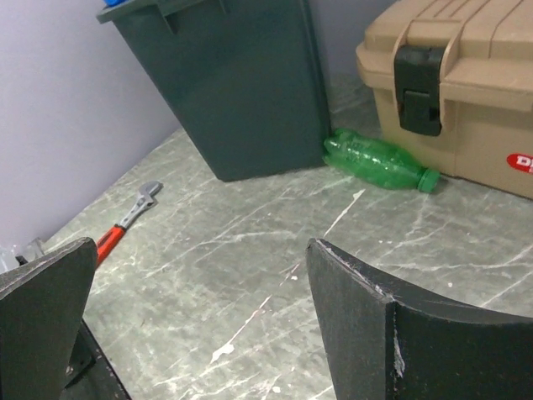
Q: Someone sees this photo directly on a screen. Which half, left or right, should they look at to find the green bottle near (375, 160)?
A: right
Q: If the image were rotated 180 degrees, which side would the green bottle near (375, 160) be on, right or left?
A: left
